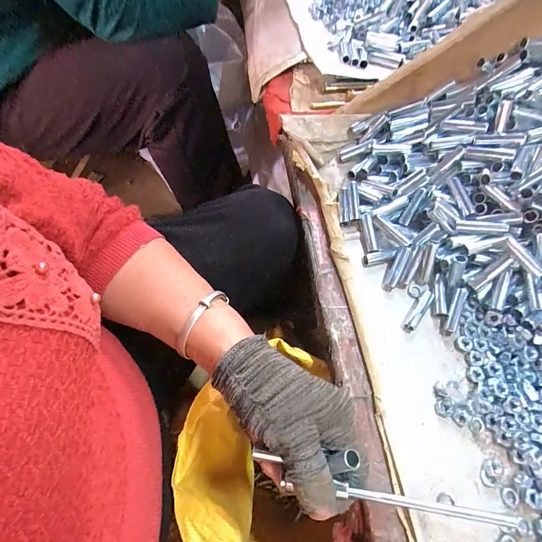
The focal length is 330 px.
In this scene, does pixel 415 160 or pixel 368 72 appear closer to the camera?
pixel 415 160

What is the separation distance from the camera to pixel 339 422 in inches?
9.13

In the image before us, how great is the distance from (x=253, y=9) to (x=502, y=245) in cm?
46.7

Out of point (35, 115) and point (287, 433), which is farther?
point (35, 115)

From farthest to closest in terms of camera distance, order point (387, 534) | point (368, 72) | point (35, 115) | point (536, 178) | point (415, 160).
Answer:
1. point (35, 115)
2. point (368, 72)
3. point (415, 160)
4. point (536, 178)
5. point (387, 534)

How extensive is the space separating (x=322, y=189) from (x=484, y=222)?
160 mm

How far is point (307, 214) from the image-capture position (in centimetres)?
36.8

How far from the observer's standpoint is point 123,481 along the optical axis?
24.7 cm

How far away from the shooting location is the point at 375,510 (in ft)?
0.877

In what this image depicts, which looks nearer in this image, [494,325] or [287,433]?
[287,433]

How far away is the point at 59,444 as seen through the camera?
0.642 feet

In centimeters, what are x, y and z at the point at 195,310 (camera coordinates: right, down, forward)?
(-6.1, 3.3, 27.2)

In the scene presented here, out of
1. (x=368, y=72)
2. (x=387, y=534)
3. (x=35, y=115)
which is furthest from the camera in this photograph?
(x=35, y=115)

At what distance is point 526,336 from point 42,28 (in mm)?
648

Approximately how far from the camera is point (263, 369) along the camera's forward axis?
9.17 inches

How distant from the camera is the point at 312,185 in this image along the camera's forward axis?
0.374 metres

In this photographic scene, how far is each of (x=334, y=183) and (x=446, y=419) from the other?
10.28 inches

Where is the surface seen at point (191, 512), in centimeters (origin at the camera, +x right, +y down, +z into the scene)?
(-7.5, 22.8, 31.5)

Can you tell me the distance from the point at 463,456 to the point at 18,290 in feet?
1.152

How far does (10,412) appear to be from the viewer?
0.171 m

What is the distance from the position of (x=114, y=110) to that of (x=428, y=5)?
0.474m

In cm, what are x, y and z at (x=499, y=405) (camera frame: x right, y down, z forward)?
(19.5, 11.5, 28.6)

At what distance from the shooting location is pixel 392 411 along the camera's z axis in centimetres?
29.3
